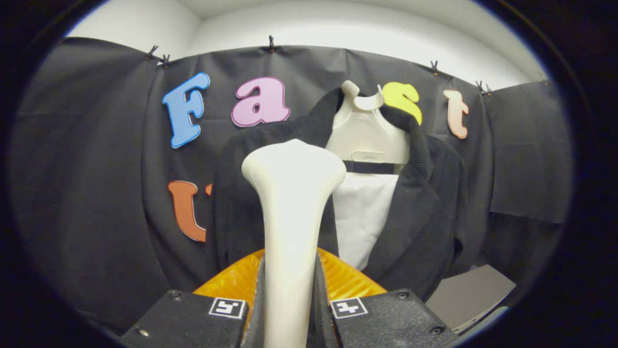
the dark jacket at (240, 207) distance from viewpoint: 21.3 cm
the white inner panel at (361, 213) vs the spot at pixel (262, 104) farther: the spot at pixel (262, 104)
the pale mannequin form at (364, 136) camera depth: 23.0 cm
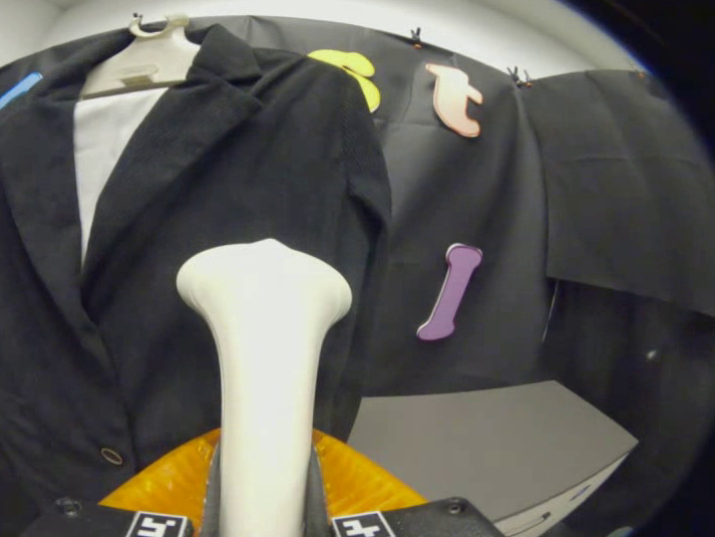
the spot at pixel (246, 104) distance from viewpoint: 20.3 cm
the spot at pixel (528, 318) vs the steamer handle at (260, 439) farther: the spot at pixel (528, 318)
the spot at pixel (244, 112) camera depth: 20.3 cm
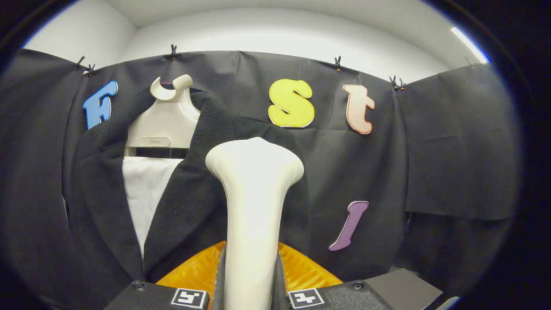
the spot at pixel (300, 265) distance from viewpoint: 9.3 cm
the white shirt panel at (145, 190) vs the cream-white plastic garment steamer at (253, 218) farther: the white shirt panel
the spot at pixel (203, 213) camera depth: 17.7 cm
